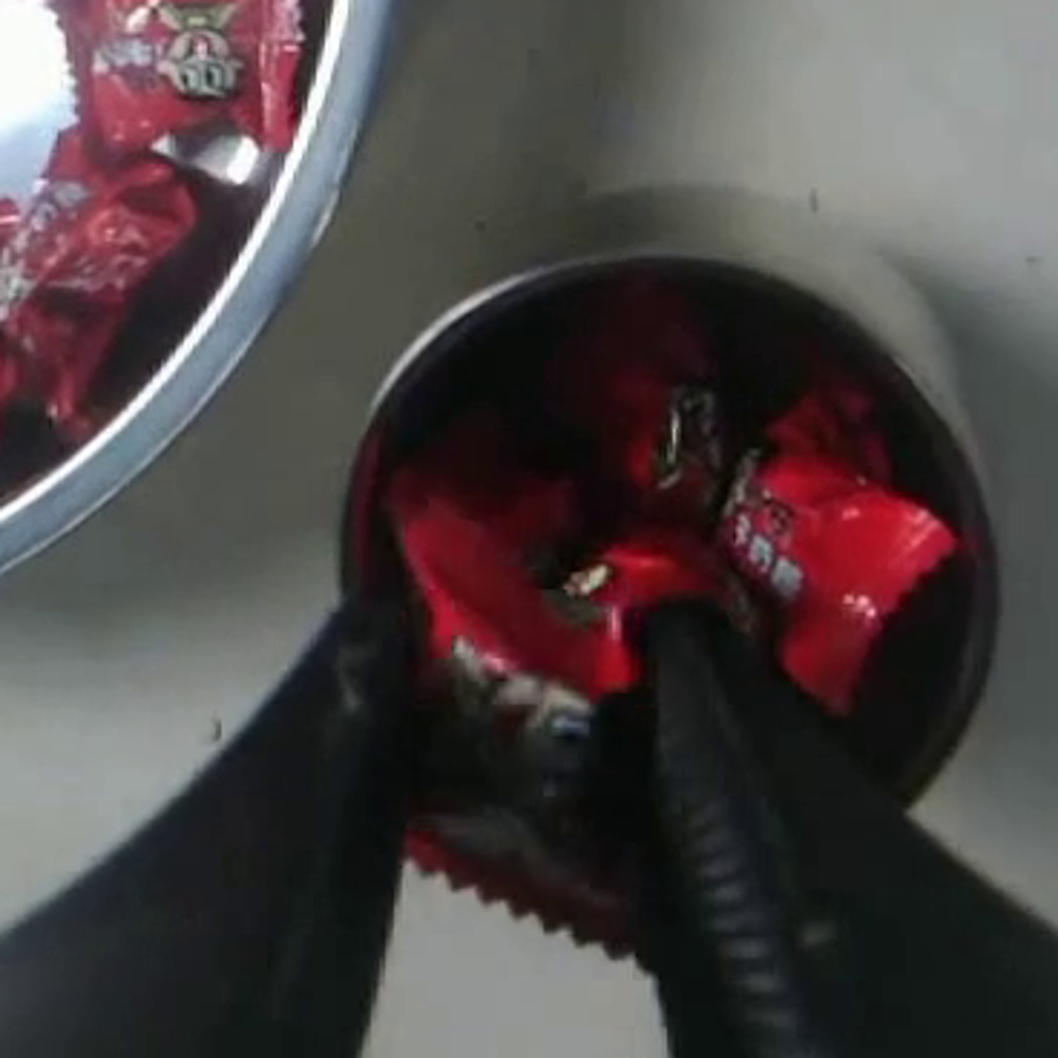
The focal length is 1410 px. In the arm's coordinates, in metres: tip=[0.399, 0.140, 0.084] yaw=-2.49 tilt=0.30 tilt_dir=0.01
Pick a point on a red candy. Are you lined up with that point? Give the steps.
Red candy: pixel (513, 826)
Going straight down, the gripper lands at: (532, 698)
Error right in the picture ≈ 0.003 m
Error up in the picture ≈ -0.003 m
Picture right, in the arm's axes = (cos(yaw), sin(yaw)) = (cos(-2.49), sin(-2.49)) = (-0.795, -0.606)
Picture up, in the arm's axes = (-sin(yaw), cos(yaw)) = (0.606, -0.795)
Move = error right × picture right + error up × picture up = 0.003 × (-0.795, -0.606) + (-0.003) × (0.606, -0.795) = (-0.004, 0.001) m
Target = tip + move = (0.399, 0.140) + (-0.004, 0.001) = (0.395, 0.141) m
Length of the move = √((-0.004)² + 0.001²) = 0.004 m
Lined up (within 0.02 m)? 0.004 < 0.02, so yes
